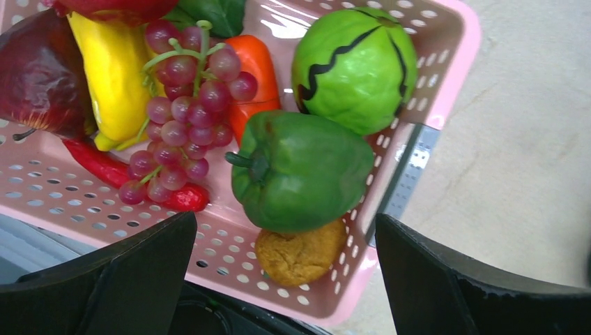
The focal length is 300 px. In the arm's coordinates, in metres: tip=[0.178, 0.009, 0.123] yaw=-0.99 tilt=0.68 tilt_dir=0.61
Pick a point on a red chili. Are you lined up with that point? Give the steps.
Red chili: pixel (189, 199)
Spot straight below the gripper: (286, 212)
Offset right in the image ≈ -0.084 m
Offset up in the image ≈ -0.015 m (measured parallel to the ground, though from here the point appears above the landing spot)
Image right, in the arm's axes = (cos(yaw), sin(yaw)) = (cos(-0.99), sin(-0.99)) = (0.549, -0.836)
Image up, in the arm's axes = (-sin(yaw), cos(yaw)) = (0.836, 0.549)
Move = offset right × image right + offset up × image up = -0.084 × (0.549, -0.836) + (-0.015) × (0.836, 0.549) = (-0.059, 0.062) m
Goal = tip + move = (0.178, 0.009) + (-0.059, 0.062) = (0.119, 0.071) m
Length of the move = √((-0.059)² + 0.062²) = 0.086 m
Lined up (within 0.02 m)? 0.086 ≥ 0.02, so no
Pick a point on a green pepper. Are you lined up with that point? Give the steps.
Green pepper: pixel (302, 162)
Spot straight below the gripper: (286, 212)
Offset right in the image ≈ 0.008 m
Offset up in the image ≈ 0.027 m
Image right, in the arm's axes = (cos(yaw), sin(yaw)) = (cos(-0.99), sin(-0.99)) = (0.549, -0.836)
Image up, in the arm's axes = (-sin(yaw), cos(yaw)) = (0.836, 0.549)
Move = offset right × image right + offset up × image up = 0.008 × (0.549, -0.836) + 0.027 × (0.836, 0.549) = (0.027, 0.008) m
Goal = tip + move = (0.178, 0.009) + (0.027, 0.008) = (0.205, 0.017) m
Length of the move = √(0.027² + 0.008²) = 0.028 m
Lined up (within 0.02 m)? 0.028 ≥ 0.02, so no
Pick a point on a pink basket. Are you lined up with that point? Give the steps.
Pink basket: pixel (54, 197)
Spot straight below the gripper: (286, 212)
Offset right in the image ≈ -0.176 m
Offset up in the image ≈ -0.009 m (measured parallel to the ground, though from here the point appears above the landing spot)
Image right, in the arm's axes = (cos(yaw), sin(yaw)) = (cos(-0.99), sin(-0.99)) = (0.549, -0.836)
Image up, in the arm's axes = (-sin(yaw), cos(yaw)) = (0.836, 0.549)
Move = offset right × image right + offset up × image up = -0.176 × (0.549, -0.836) + (-0.009) × (0.836, 0.549) = (-0.104, 0.142) m
Goal = tip + move = (0.178, 0.009) + (-0.104, 0.142) = (0.074, 0.151) m
Length of the move = √((-0.104)² + 0.142²) = 0.176 m
Lined up (within 0.02 m)? 0.176 ≥ 0.02, so no
